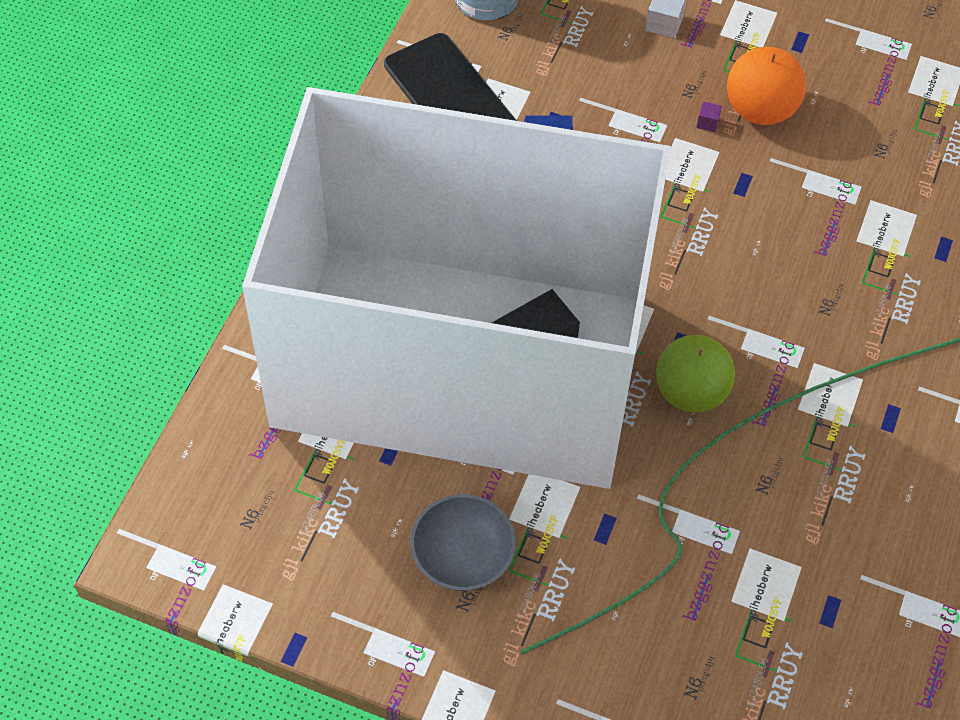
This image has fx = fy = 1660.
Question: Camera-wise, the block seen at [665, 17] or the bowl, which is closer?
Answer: the bowl

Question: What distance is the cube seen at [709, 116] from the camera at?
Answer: 160 cm

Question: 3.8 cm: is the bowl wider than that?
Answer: yes

